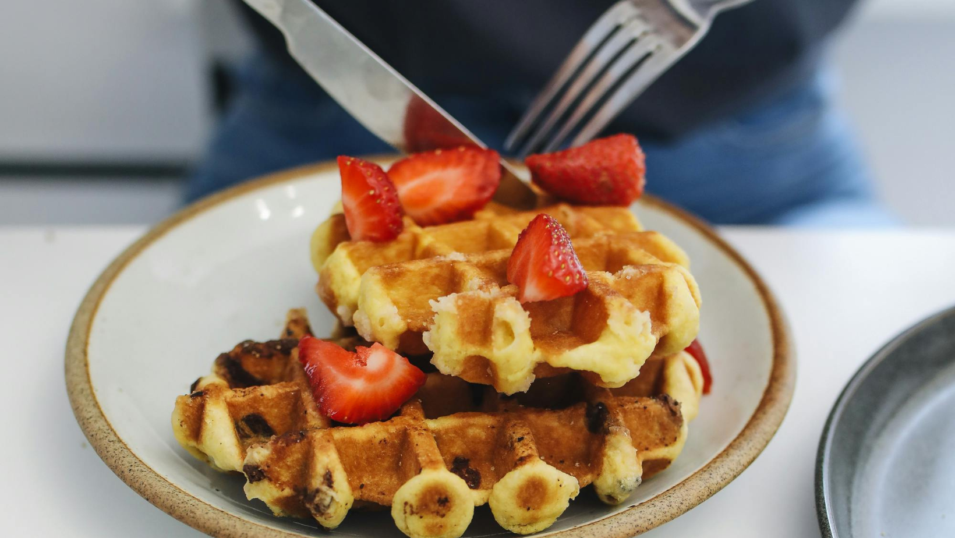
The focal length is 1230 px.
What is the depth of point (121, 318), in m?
0.359
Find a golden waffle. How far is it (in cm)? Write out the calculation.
Pixel: (543, 326)
Opposite edges: (354, 320), (698, 306)
Size in pixels = √((698 - 354)² + (320 - 306)²) = 344 px
Real size ≈ 8.8 cm
Depth = focal length · real size / size in pixels = 1230 · 8.8 / 344 = 31.5 cm
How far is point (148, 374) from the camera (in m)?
0.349
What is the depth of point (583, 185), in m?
0.365
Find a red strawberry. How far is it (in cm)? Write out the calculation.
Pixel: (357, 381)
Opposite edges: (299, 359), (416, 391)
Size in pixels = √((416 - 299)² + (391 - 359)²) = 121 px
Real size ≈ 3.1 cm
Depth = focal length · real size / size in pixels = 1230 · 3.1 / 121 = 31.5 cm
